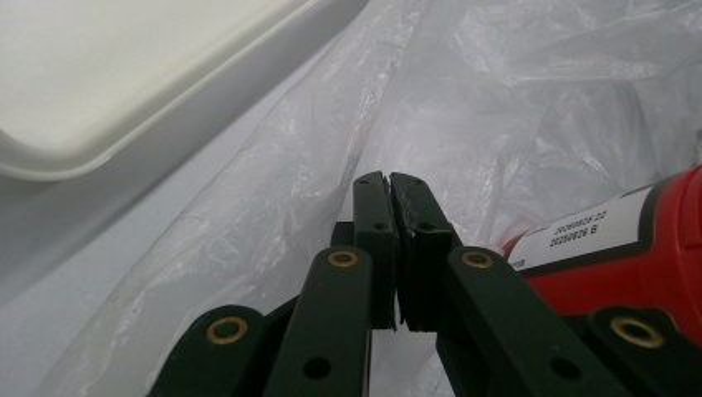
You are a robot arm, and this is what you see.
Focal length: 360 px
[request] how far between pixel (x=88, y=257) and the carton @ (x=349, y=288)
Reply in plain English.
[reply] I'd need a view that shows the carton, and this one doesn't.
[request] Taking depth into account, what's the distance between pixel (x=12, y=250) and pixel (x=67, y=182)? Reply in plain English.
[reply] In the real scene, pixel (x=12, y=250) and pixel (x=67, y=182) are separated by 2.1 cm, point to point.
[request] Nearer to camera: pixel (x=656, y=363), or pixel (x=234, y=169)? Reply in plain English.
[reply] Looking at pixel (x=656, y=363) and pixel (x=234, y=169), what sits nearer the lens is pixel (x=656, y=363).
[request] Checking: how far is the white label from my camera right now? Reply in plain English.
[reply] The distance between the lens and the white label is 9.0 cm.
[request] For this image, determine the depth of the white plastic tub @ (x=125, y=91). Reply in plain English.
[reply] Seen from the camera, the white plastic tub @ (x=125, y=91) lies at a depth of 11.3 cm.
